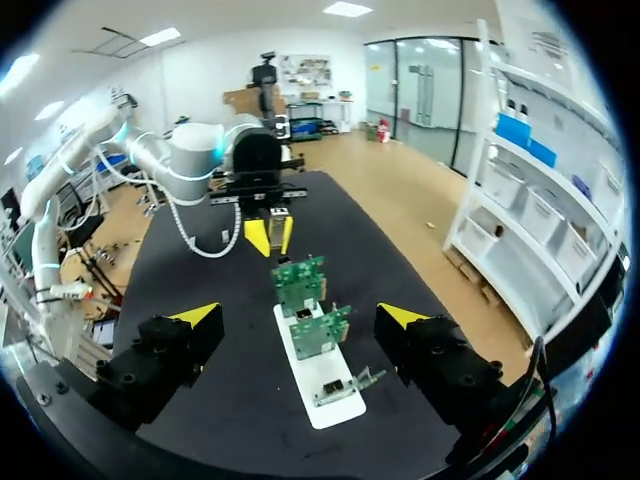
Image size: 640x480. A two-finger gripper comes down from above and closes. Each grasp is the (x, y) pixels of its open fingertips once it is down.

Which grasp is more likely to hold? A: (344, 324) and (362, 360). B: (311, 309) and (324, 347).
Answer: B

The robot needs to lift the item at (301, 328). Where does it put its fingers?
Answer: [[290, 315], [354, 338]]

